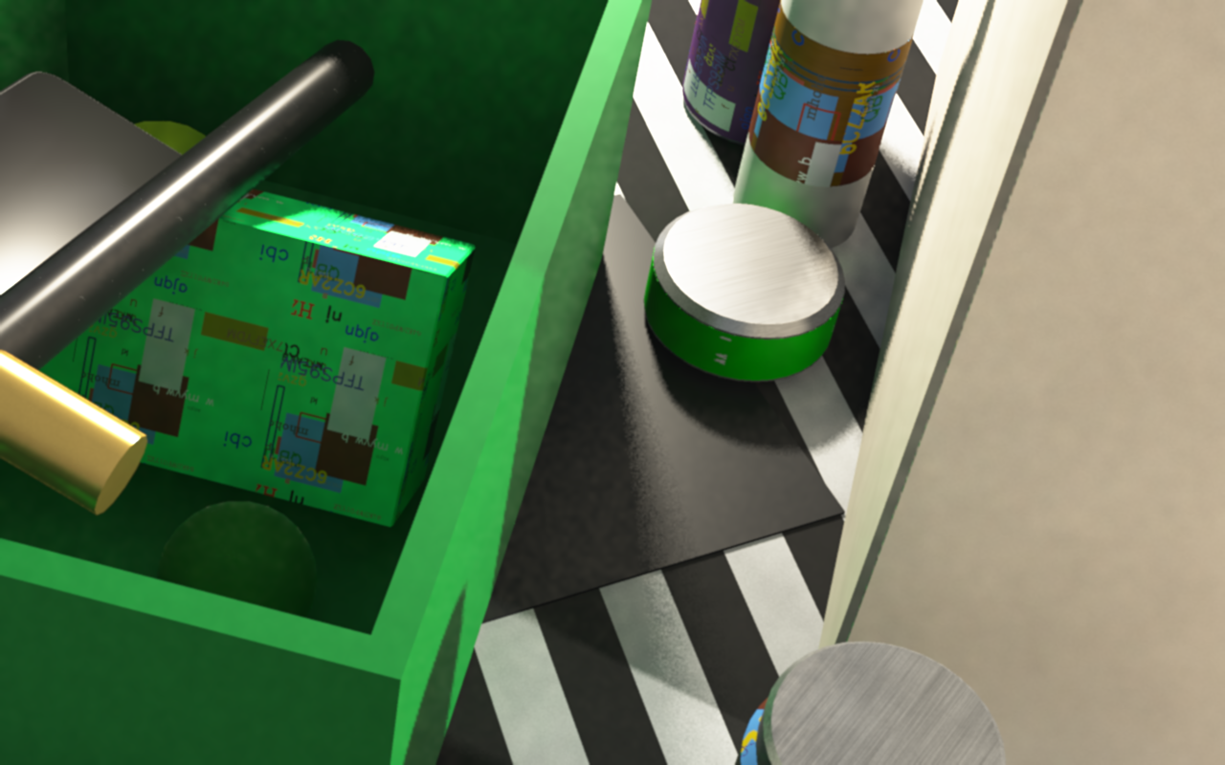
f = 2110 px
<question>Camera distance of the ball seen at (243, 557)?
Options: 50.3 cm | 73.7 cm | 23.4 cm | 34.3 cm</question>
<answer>73.7 cm</answer>
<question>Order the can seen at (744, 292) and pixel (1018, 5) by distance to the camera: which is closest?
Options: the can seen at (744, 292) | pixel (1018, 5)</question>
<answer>pixel (1018, 5)</answer>
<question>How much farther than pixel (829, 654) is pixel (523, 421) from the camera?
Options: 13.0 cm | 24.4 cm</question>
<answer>13.0 cm</answer>
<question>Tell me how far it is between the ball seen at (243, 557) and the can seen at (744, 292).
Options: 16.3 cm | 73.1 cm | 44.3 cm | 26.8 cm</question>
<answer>26.8 cm</answer>
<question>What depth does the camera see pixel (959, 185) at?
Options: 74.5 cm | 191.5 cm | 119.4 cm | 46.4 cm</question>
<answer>74.5 cm</answer>
